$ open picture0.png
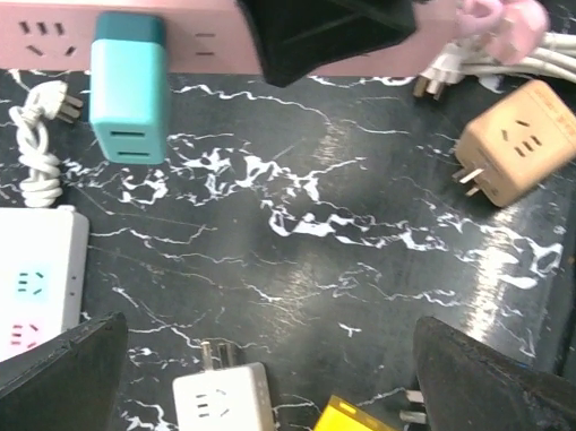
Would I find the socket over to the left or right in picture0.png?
Left

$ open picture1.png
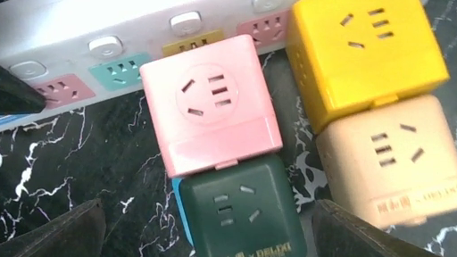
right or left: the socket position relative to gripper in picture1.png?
Right

